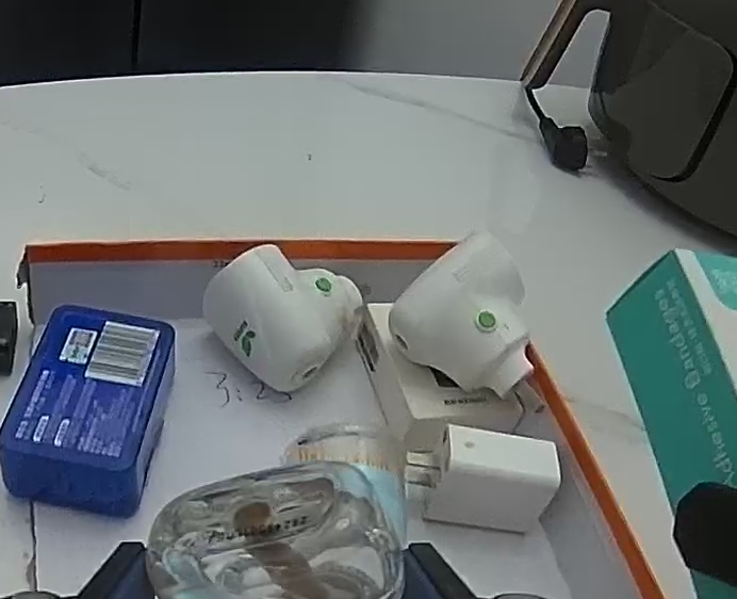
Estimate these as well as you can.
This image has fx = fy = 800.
Check which of the blue box at pixel (83, 421) and point (222, 1) is farther from the camera. Point (222, 1).
Compute the depth of the orange-edged shallow tray at pixel (600, 497) in camera coordinates. Around 31.4 cm.
What distance separates point (198, 318) from the camera? Around 39.7 cm.
